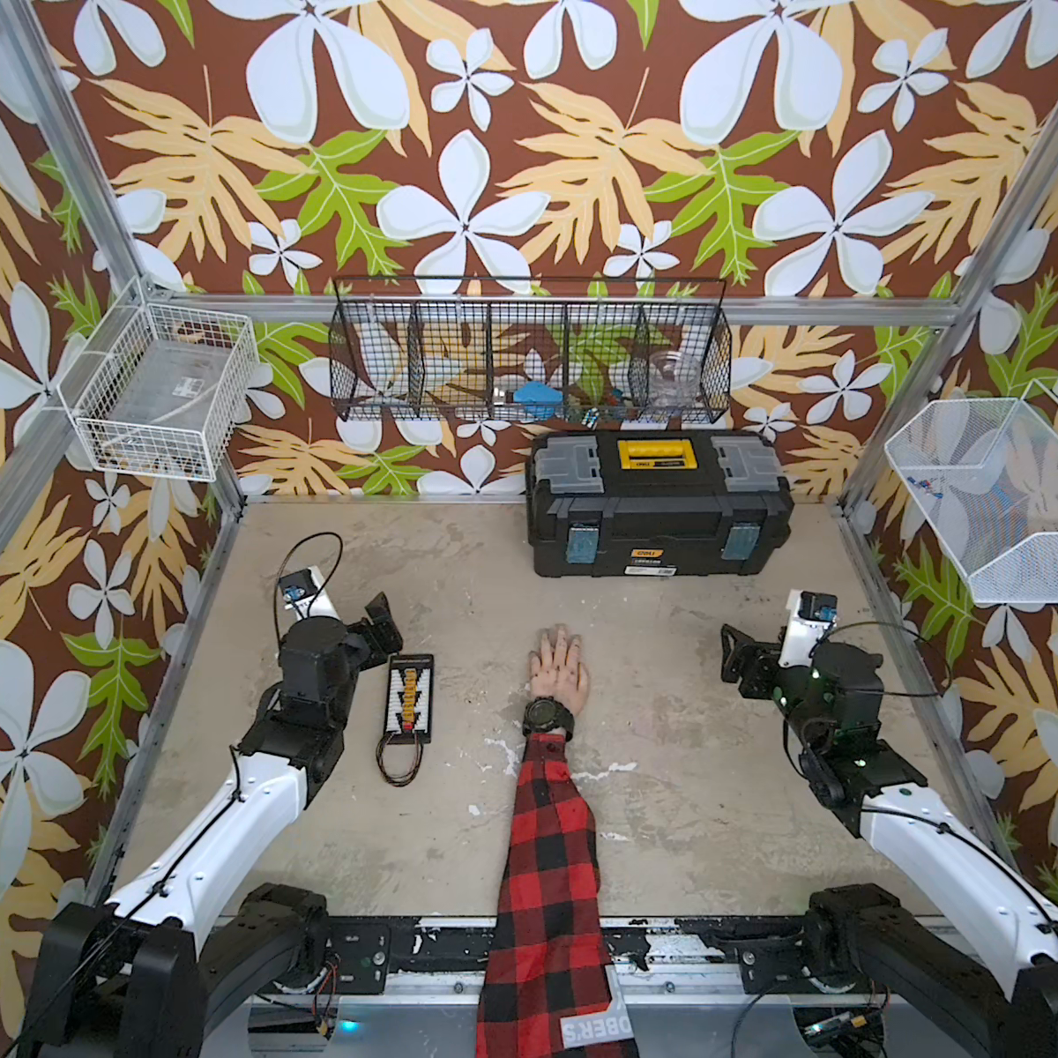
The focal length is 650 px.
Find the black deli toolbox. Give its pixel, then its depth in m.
(600, 503), 0.987 m
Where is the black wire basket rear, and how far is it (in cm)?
(467, 347), 100.5 cm
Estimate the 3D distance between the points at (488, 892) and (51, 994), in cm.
50.5
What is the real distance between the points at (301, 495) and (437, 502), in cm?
27.4
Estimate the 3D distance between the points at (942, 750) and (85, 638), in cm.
120.0
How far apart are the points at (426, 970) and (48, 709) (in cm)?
53.5
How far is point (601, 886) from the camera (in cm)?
80.5
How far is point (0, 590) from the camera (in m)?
0.688
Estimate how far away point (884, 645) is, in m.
1.045
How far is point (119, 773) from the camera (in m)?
0.923
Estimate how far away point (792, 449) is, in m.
1.193
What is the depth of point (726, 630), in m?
0.824
